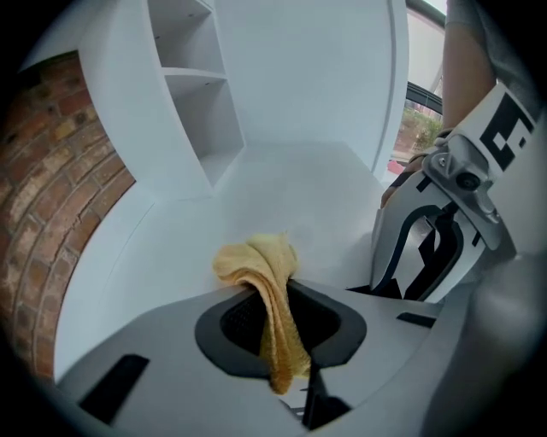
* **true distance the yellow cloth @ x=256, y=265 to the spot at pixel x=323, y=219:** 130 mm
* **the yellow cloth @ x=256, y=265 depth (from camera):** 95 mm
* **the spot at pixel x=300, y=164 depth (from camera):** 312 mm
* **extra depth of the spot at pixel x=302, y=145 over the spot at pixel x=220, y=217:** 188 mm
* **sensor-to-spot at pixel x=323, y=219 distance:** 187 mm
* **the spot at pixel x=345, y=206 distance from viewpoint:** 199 mm
